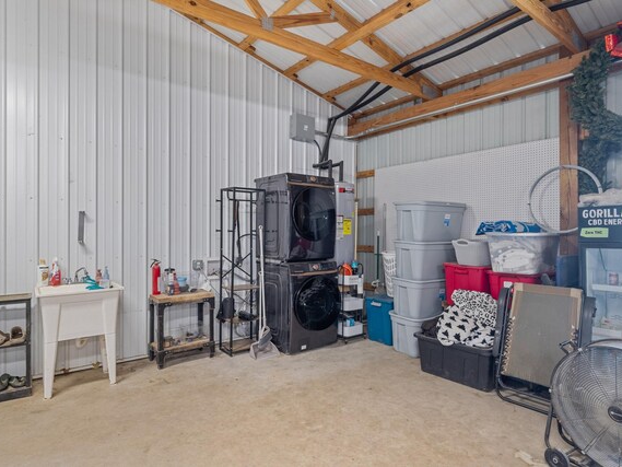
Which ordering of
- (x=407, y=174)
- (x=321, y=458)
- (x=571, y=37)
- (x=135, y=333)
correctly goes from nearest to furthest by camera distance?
(x=321, y=458) → (x=571, y=37) → (x=135, y=333) → (x=407, y=174)

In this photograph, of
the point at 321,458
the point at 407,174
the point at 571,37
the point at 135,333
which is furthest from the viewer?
the point at 407,174

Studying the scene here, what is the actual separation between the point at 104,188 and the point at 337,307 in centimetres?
265

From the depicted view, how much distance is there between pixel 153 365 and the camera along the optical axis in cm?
367

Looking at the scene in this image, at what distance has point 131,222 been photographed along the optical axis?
12.5 ft

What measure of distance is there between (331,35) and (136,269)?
123 inches

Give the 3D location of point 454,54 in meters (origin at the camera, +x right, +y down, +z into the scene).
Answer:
(1.42, -1.78, 3.76)

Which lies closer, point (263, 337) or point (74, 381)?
point (74, 381)

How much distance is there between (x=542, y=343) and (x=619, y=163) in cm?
171

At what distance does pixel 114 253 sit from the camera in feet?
12.1

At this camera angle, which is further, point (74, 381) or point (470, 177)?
point (470, 177)

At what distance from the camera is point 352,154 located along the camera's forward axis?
569 centimetres

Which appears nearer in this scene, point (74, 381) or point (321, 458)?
point (321, 458)

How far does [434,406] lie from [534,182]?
2319 mm

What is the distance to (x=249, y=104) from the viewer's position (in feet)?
15.1

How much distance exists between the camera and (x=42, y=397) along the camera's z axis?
2978 millimetres

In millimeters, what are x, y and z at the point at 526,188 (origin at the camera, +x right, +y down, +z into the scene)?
(2135, -444, 3743)

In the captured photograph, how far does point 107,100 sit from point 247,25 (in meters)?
1.56

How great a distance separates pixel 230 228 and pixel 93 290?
1632 mm

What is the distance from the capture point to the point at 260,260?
13.6 feet

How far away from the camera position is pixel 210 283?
423 centimetres

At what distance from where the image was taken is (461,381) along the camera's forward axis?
319 cm

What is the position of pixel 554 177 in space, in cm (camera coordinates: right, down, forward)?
(228, -52, 353)
